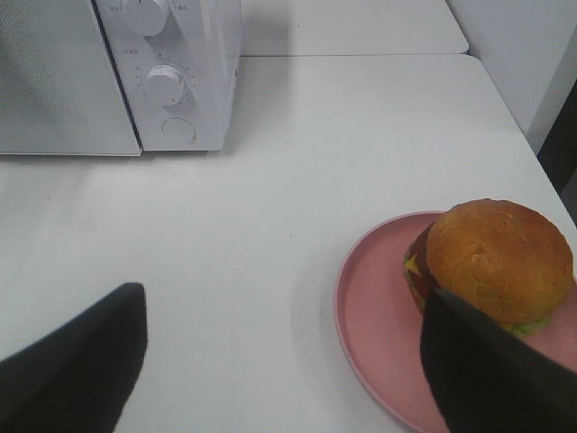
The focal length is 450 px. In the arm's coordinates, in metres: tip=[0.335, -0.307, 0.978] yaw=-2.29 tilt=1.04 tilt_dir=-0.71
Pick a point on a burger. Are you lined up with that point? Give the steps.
Burger: pixel (496, 253)
Where the gripper would land if lowered straight down: below the image
Offset right in the image ≈ 0.137 m
Offset up in the image ≈ 0.107 m
Image right, in the arm's axes = (cos(yaw), sin(yaw)) = (cos(-2.29), sin(-2.29)) = (-0.659, -0.752)
Image up, in the arm's axes = (-sin(yaw), cos(yaw)) = (0.752, -0.659)
Move = offset right × image right + offset up × image up = 0.137 × (-0.659, -0.752) + 0.107 × (0.752, -0.659) = (-0.010, -0.174) m
Target = tip + move = (0.335, -0.307) + (-0.010, -0.174) = (0.325, -0.481) m
Length of the move = √((-0.010)² + (-0.174)²) = 0.174 m
Lined up (within 0.02 m)? 0.174 ≥ 0.02, so no
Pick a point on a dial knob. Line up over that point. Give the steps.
Dial knob: pixel (145, 17)
Where the gripper would land if lowered straight down: below the image
Offset right in the image ≈ -0.121 m
Offset up in the image ≈ 0.321 m
Image right, in the arm's axes = (cos(yaw), sin(yaw)) = (cos(-2.29), sin(-2.29)) = (-0.659, -0.752)
Image up, in the arm's axes = (-sin(yaw), cos(yaw)) = (0.752, -0.659)
Move = offset right × image right + offset up × image up = -0.121 × (-0.659, -0.752) + 0.321 × (0.752, -0.659) = (0.321, -0.121) m
Target = tip + move = (0.335, -0.307) + (0.321, -0.121) = (0.656, -0.428) m
Length of the move = √(0.321² + (-0.121)²) = 0.343 m
Lined up to begin with (within 0.02 m)? 0.343 ≥ 0.02, so no
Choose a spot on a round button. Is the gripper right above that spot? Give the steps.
Round button: pixel (177, 130)
Where the gripper would land if lowered straight down: below the image
Offset right in the image ≈ -0.120 m
Offset up in the image ≈ 0.323 m
Image right, in the arm's axes = (cos(yaw), sin(yaw)) = (cos(-2.29), sin(-2.29)) = (-0.659, -0.752)
Image up, in the arm's axes = (-sin(yaw), cos(yaw)) = (0.752, -0.659)
Move = offset right × image right + offset up × image up = -0.120 × (-0.659, -0.752) + 0.323 × (0.752, -0.659) = (0.322, -0.123) m
Target = tip + move = (0.335, -0.307) + (0.322, -0.123) = (0.657, -0.430) m
Length of the move = √(0.322² + (-0.123)²) = 0.345 m
Lined up (within 0.02 m)? 0.345 ≥ 0.02, so no
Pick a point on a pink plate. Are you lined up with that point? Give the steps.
Pink plate: pixel (377, 316)
Where the gripper would land if lowered straight down: below the image
Offset right in the image ≈ 0.077 m
Offset up in the image ≈ 0.108 m
Image right, in the arm's axes = (cos(yaw), sin(yaw)) = (cos(-2.29), sin(-2.29)) = (-0.659, -0.752)
Image up, in the arm's axes = (-sin(yaw), cos(yaw)) = (0.752, -0.659)
Move = offset right × image right + offset up × image up = 0.077 × (-0.659, -0.752) + 0.108 × (0.752, -0.659) = (0.030, -0.129) m
Target = tip + move = (0.335, -0.307) + (0.030, -0.129) = (0.365, -0.436) m
Length of the move = √(0.030² + (-0.129)²) = 0.132 m
Lined up (within 0.02 m)? 0.132 ≥ 0.02, so no
